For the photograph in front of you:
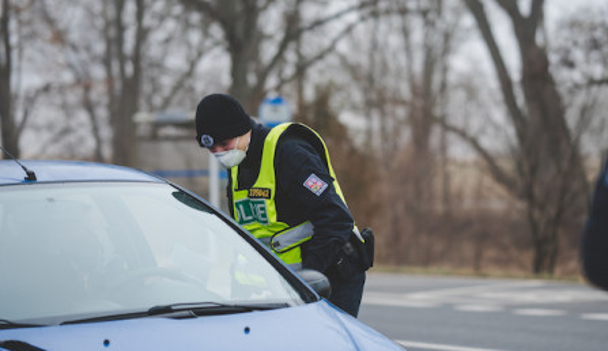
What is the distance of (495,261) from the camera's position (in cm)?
3224

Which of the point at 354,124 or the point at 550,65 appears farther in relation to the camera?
the point at 354,124

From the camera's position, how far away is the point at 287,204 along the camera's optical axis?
5.22 metres

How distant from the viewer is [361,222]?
101 feet

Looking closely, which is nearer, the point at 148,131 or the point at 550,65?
the point at 550,65

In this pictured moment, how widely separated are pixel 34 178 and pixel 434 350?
17.6ft

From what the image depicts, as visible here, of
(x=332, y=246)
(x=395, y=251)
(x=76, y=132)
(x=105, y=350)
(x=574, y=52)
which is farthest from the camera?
(x=76, y=132)

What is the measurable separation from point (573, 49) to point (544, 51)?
163cm

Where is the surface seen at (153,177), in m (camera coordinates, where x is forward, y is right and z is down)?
(5.05, -0.63, 0.01)

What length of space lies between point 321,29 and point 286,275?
23694 millimetres

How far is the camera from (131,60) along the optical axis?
115 ft

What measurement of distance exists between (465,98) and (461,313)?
2486cm

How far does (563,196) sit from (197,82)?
19.1 m

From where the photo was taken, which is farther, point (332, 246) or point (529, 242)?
point (529, 242)

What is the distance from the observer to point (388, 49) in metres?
39.0

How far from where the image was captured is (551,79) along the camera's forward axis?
2116cm

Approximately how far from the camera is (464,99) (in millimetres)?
36955

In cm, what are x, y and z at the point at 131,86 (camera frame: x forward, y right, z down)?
(3518, -506, -262)

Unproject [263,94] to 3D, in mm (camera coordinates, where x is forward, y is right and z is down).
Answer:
(27351, -934, -1858)

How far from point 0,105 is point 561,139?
1276cm

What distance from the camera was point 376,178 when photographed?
3122 cm

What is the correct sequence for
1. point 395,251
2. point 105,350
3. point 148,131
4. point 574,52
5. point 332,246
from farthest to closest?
1. point 395,251
2. point 148,131
3. point 574,52
4. point 332,246
5. point 105,350

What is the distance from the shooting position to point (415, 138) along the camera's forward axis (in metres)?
33.4
